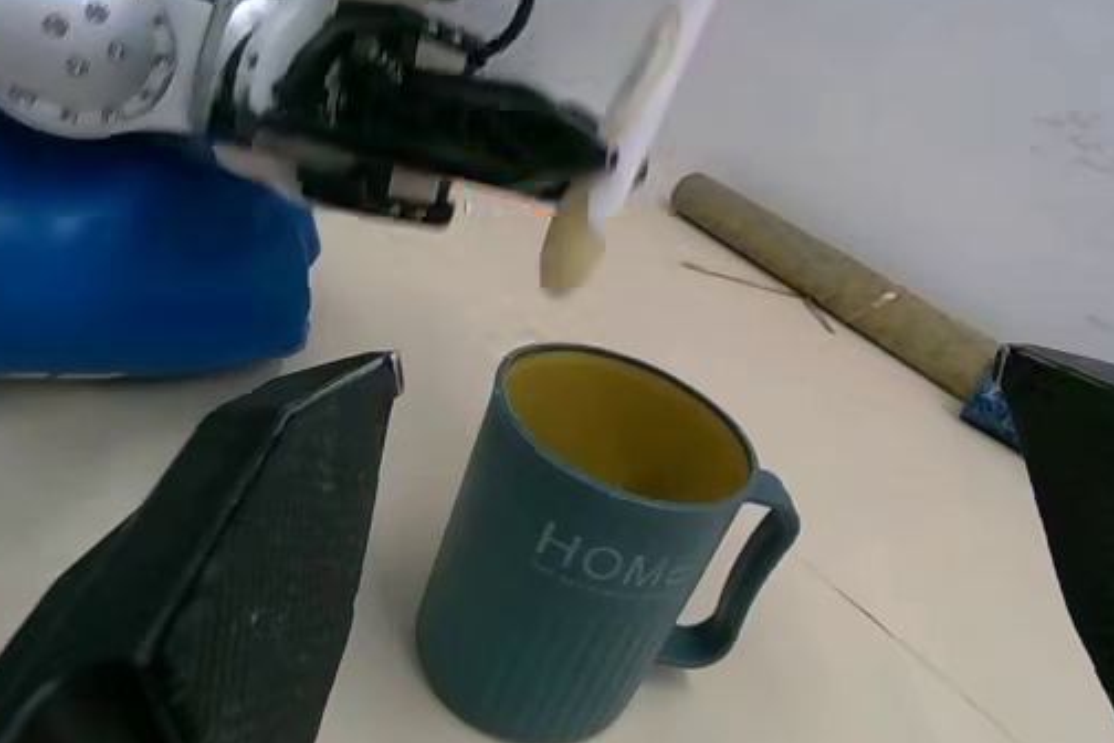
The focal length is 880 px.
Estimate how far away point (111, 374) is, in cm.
30.3
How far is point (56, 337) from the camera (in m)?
0.281
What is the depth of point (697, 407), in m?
0.270
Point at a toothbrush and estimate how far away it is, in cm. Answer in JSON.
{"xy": [624, 129], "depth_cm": 24.2}
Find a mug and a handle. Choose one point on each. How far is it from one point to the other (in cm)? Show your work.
Mug: at (591, 571), depth ≈ 21.7 cm
Handle: at (699, 644), depth ≈ 26.0 cm
Offset across the image ≈ 4.5 cm
Depth offset = 26.0 − 21.7 = 4.3 cm
Distance = √(offset across the image² + depth offset²) = √(4.5² + 4.3²) = 6.2 cm
